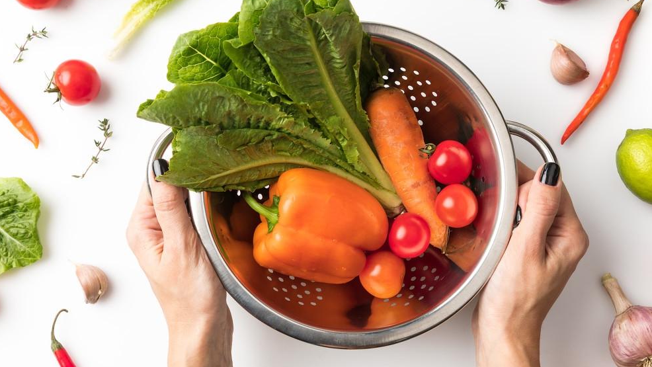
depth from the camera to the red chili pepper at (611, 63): 742 millimetres.
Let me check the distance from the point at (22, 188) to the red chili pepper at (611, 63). Roughly 466 millimetres.
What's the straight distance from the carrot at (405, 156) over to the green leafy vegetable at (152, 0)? They're about 238 millimetres apart.
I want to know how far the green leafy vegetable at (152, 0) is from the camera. 757 millimetres.
